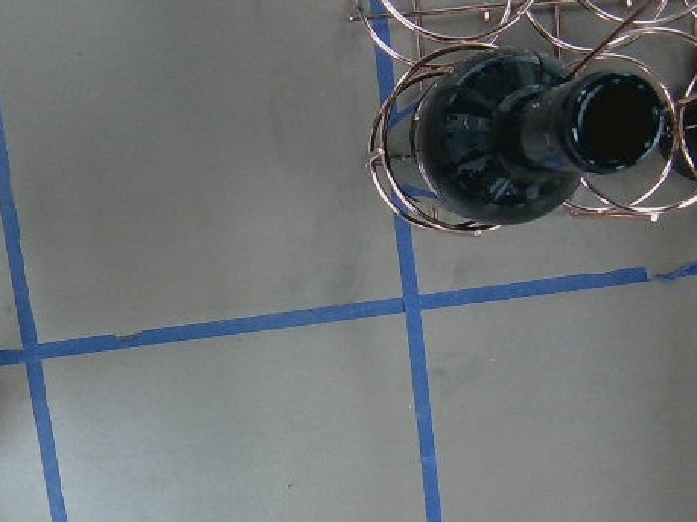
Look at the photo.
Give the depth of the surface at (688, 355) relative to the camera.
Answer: I'd estimate 46.3cm.
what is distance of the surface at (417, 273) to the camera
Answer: The camera is 45.1cm from the surface at (417, 273).
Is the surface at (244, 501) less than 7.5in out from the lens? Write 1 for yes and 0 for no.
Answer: 0
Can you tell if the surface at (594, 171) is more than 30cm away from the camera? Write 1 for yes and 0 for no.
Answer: 0
